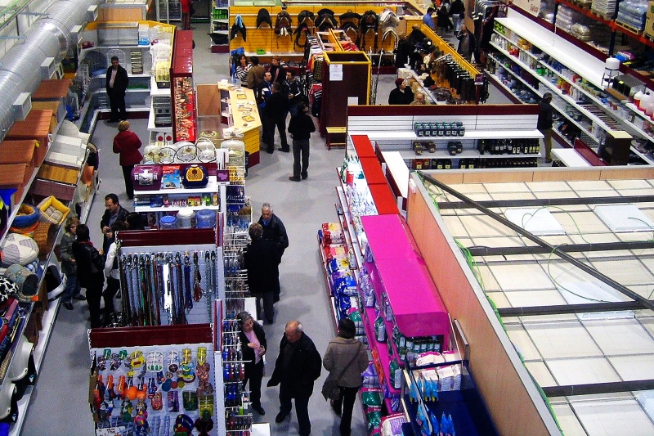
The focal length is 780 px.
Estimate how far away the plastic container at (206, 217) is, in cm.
875.0
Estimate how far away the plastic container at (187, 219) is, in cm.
868.8
